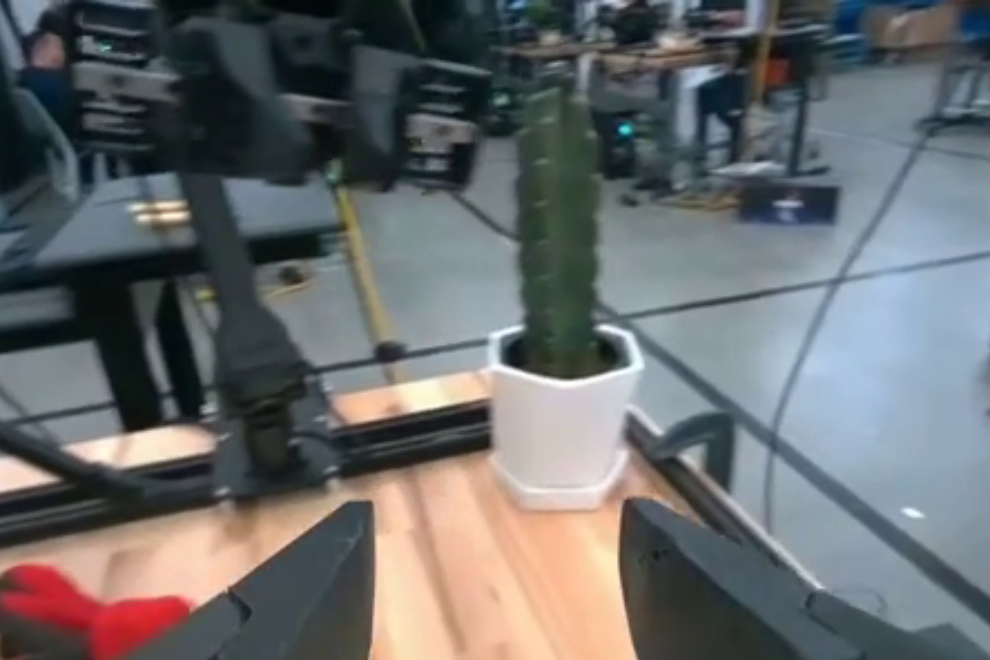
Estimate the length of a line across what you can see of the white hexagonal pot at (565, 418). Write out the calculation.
True size ≈ 11.8 cm
Opposite edges: (491, 418), (625, 418)
Size in the image = 625 - 491 = 134 px
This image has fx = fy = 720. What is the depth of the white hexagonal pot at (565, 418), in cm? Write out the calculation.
Distance from the camera = focal length * true size / size in the image = 720 * 11.8 / 134 = 63.4 cm
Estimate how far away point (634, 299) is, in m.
3.400
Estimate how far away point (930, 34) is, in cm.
588.5
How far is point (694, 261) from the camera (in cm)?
378.7
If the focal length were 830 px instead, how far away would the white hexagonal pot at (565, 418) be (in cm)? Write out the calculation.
Distance from the camera = focal length * true size / size in the image = 830 * 11.8 / 134 = 73.1 cm
